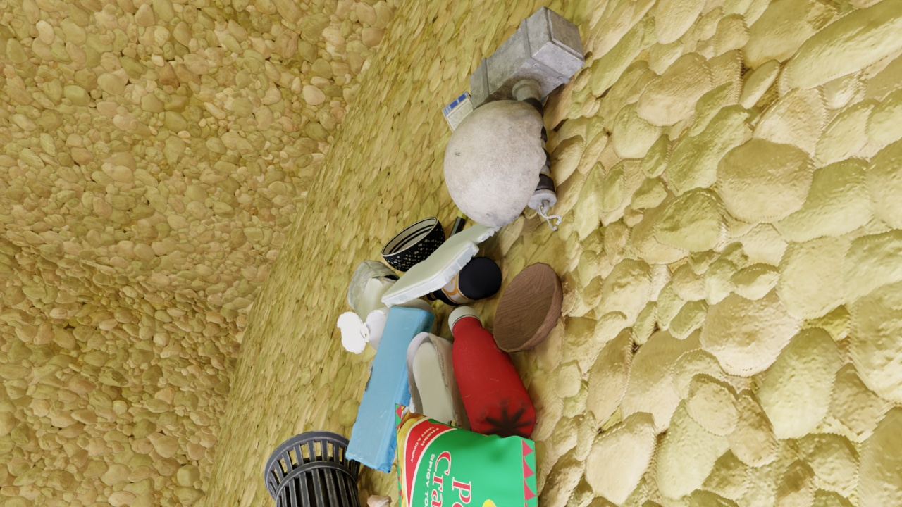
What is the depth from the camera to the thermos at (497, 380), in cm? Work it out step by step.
Edge pixels: (466, 306), (507, 436)
True size parallel to the image plane ≈ 17.1 cm
Size in the image = sqrt((507 - 466)^2 + (436 - 306)^2) = 136 px
Focal length ≈ 650 px
Depth = focal length * true size / size in the image = 650 * 17.1 / 136 = 81.7 cm
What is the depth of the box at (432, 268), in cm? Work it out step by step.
Edge pixels: (387, 307), (491, 226)
True size parallel to the image plane ≈ 19.8 cm
Size in the image = sqrt((491 - 387)^2 + (307 - 226)^2) = 132 px
Depth = focal length * true size / size in the image = 650 * 19.8 / 132 = 97.5 cm
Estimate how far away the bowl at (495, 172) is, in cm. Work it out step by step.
Edge pixels: (495, 100), (495, 228)
True size parallel to the image plane ≈ 17.2 cm
Size in the image = 228 - 100 = 128 px
Depth = focal length * true size / size in the image = 650 * 17.2 / 128 = 87.3 cm
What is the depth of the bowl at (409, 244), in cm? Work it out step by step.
Edge pixels: (387, 263), (440, 223)
True size parallel to the image plane ≈ 12.1 cm
Size in the image = sqrt((440 - 387)^2 + (263 - 223)^2) = 66 px
Depth = focal length * true size / size in the image = 650 * 12.1 / 66 = 119.2 cm
